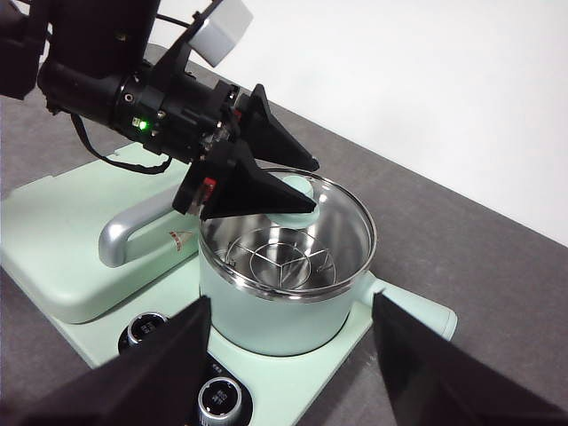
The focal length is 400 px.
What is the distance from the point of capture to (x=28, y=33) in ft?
0.793

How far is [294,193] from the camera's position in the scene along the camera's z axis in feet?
1.018

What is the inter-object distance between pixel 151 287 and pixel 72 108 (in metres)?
0.182

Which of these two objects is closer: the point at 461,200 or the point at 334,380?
the point at 334,380

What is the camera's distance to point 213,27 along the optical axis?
25.7 cm

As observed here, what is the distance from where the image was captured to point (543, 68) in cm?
54.2

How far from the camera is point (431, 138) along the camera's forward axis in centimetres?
67.6

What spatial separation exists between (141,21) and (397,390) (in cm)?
25.1

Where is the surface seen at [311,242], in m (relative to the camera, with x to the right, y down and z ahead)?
(0.021, 0.032, 0.411)

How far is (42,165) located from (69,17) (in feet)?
1.367

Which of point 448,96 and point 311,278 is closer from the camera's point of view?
point 311,278

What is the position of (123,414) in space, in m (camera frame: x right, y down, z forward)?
(-0.030, 0.036, 0.072)

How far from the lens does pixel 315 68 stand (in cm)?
74.8

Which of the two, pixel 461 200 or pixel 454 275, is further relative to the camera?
pixel 461 200

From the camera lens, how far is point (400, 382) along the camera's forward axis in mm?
98

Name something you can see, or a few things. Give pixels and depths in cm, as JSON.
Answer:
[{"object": "steel rack", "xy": [282, 258], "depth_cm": 41.1}]

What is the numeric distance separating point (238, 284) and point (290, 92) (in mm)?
581

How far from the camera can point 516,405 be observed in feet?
0.223
